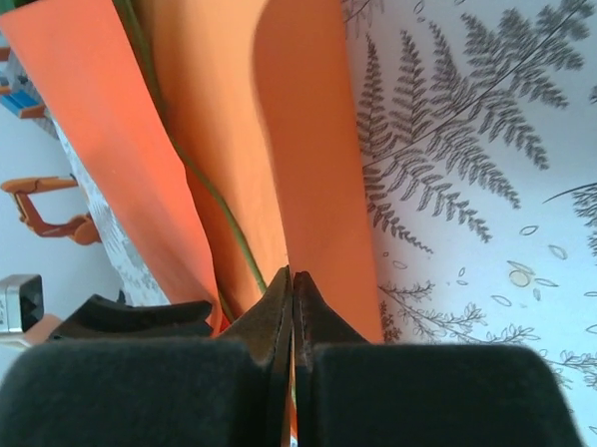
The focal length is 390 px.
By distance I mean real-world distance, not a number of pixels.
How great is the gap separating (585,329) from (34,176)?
0.851 m

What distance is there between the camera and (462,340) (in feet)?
0.619

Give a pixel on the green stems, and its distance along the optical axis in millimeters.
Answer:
(227, 210), 314 millimeters

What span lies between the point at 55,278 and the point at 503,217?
805 millimetres

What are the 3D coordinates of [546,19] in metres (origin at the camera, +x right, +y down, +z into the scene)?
(0.078, -0.064, 0.122)

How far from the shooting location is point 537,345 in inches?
6.33

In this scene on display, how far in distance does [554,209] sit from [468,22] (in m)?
0.073

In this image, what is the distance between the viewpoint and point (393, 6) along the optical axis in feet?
0.517

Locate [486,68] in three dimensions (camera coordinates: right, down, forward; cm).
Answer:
(6.7, -5.6, 14.0)

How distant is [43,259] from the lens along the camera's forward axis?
0.729 m

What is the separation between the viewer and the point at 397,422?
3.0 centimetres

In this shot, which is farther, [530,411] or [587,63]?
[587,63]

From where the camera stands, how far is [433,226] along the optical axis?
179 millimetres

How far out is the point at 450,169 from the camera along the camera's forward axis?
6.45 inches

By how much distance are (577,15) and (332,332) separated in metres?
0.119

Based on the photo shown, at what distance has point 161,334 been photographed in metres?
0.336

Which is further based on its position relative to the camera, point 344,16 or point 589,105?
point 344,16
